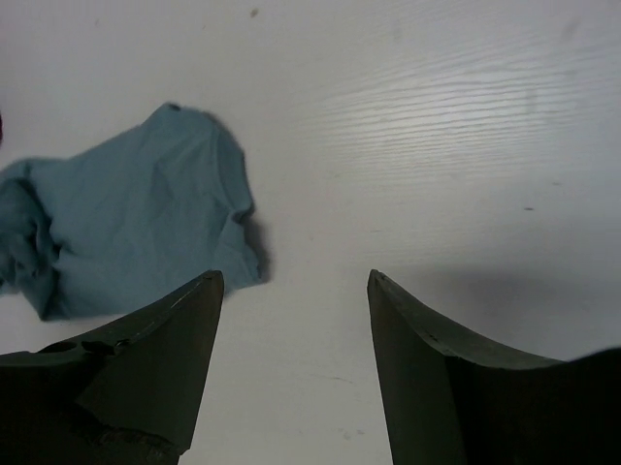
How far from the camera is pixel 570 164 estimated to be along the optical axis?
236 millimetres

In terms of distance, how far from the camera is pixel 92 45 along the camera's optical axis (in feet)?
1.367

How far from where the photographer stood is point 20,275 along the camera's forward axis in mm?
496

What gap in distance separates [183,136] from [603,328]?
35.9 centimetres

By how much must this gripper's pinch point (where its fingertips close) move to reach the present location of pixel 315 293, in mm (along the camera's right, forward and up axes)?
(11, 187, -32)

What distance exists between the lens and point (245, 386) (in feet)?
1.292

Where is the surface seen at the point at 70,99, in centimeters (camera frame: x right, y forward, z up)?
(-28.8, 45.0, 16.7)

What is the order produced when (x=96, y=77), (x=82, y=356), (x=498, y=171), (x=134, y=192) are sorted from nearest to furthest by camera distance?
(x=82, y=356) → (x=498, y=171) → (x=134, y=192) → (x=96, y=77)

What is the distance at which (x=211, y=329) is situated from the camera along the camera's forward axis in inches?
5.26

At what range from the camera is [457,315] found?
283 millimetres

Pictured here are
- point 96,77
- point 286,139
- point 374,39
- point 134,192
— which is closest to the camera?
point 374,39

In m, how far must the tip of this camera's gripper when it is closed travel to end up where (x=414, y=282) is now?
0.169

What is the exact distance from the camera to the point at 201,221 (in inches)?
14.09

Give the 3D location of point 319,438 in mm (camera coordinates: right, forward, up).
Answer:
(9, 362, -192)

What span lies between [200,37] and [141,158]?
0.419 feet

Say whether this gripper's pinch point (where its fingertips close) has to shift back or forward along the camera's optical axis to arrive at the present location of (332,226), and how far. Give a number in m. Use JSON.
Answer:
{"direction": "forward", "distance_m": 0.169}

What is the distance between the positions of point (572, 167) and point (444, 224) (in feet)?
0.280

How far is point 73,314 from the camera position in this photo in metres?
0.514

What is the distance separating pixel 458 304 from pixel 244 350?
21.7cm

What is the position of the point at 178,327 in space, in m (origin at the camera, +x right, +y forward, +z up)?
(-0.035, 0.101, -0.024)

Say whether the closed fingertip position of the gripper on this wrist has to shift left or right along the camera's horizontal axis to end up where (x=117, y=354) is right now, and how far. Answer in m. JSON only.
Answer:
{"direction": "left", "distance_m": 0.030}

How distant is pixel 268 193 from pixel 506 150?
193 millimetres

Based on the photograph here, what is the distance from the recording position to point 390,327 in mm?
111

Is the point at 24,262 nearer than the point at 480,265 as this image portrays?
No

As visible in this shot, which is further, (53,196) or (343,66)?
(53,196)

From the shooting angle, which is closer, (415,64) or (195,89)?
(415,64)

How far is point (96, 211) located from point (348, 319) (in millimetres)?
300
